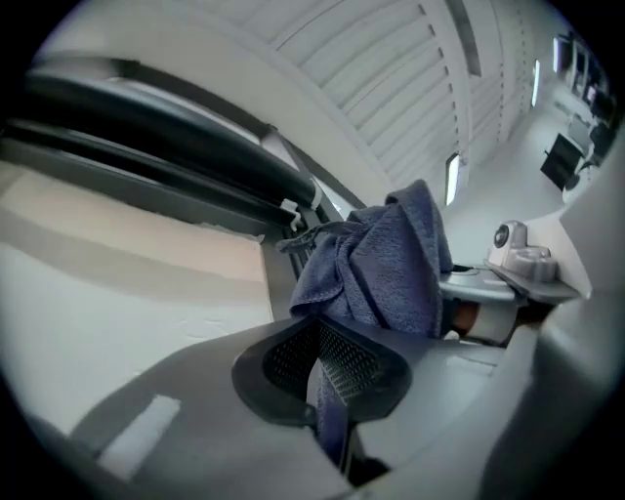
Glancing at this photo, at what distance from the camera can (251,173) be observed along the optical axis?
12.9cm

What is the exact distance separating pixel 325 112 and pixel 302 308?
1160 millimetres

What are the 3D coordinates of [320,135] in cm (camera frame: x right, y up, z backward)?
(3.1, 77.1, -87.4)

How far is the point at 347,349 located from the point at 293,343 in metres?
0.031

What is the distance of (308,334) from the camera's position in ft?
0.294

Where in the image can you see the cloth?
(380, 259)

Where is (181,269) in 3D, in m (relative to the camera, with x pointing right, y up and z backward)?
(-0.131, -0.022, -0.113)

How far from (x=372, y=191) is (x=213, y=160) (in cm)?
162.4

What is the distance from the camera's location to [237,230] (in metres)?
0.183

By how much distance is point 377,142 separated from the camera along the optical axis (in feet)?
4.232

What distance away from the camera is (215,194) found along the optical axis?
0.111 meters

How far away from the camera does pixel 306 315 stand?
10.0 centimetres

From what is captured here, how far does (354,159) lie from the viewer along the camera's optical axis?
1.112m

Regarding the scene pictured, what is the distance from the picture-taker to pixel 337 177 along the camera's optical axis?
119.7 cm

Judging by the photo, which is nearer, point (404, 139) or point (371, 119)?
point (371, 119)

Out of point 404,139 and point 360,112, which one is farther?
point 404,139

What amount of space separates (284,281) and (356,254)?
8.7 cm

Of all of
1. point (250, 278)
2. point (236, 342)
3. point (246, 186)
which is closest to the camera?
point (236, 342)
